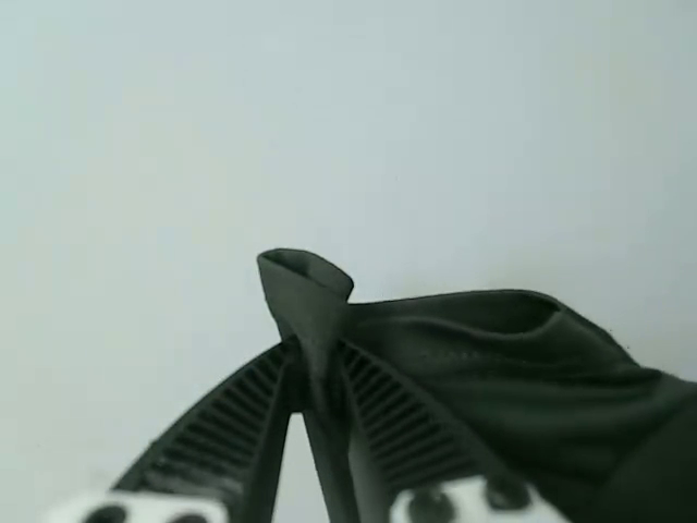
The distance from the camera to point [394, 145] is 308 millimeters.
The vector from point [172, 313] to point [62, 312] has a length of 63 millimeters.
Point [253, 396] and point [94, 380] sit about 241 millimeters from each other.
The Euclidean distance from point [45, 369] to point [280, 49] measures 238 millimeters.
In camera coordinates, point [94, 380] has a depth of 300 millimeters.
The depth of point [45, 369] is 295 millimeters.
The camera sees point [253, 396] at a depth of 104 millimeters.
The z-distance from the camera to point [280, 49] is 296 millimeters.
